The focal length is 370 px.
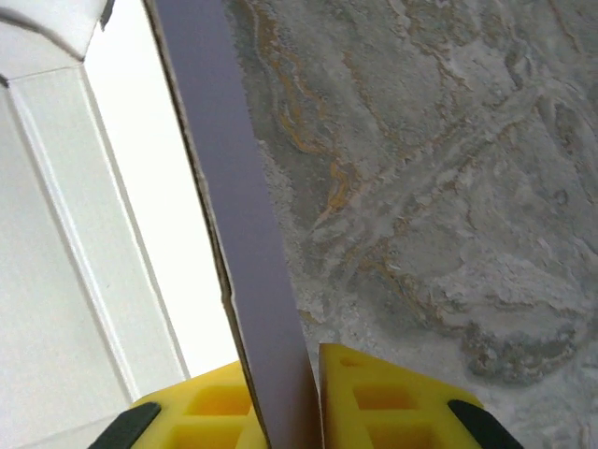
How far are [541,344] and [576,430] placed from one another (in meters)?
0.108

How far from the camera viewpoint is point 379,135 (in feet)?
0.756

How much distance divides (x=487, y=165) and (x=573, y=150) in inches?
2.99

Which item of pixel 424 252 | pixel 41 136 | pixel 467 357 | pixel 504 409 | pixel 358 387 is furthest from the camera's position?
pixel 504 409

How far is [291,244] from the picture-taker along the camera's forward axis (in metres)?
0.231

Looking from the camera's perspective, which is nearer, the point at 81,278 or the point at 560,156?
the point at 81,278

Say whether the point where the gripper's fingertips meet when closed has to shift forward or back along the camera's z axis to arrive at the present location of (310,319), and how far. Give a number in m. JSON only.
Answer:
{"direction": "forward", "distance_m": 0.151}

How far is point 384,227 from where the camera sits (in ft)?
0.800

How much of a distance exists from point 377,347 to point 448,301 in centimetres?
6.2

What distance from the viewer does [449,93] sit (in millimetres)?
237

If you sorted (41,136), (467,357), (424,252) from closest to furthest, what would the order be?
(41,136) → (424,252) → (467,357)

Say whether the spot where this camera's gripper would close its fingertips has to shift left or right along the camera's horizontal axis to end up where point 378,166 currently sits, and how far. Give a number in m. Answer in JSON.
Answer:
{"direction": "right", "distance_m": 0.049}

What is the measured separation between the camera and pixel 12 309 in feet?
0.630

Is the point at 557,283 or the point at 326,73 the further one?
the point at 557,283

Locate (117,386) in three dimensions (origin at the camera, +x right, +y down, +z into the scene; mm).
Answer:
(-108, 95, 213)

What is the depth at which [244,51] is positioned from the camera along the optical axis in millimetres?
202

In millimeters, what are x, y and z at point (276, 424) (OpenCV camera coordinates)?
(-4, 33, 60)

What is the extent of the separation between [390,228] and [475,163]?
76 millimetres

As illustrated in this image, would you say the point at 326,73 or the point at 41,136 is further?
the point at 326,73

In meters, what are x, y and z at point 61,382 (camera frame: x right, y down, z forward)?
(-0.137, 0.090, 0.206)

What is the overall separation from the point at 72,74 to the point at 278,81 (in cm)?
10.6

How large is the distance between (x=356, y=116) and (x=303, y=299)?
4.78 inches

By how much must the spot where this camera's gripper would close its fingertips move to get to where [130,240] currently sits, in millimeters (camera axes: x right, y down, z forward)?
(-96, -27, 110)

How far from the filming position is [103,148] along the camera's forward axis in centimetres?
19.1

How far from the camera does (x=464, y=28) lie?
0.756 feet

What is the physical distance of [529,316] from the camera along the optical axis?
29.1 centimetres

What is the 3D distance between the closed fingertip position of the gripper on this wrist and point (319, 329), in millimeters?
158
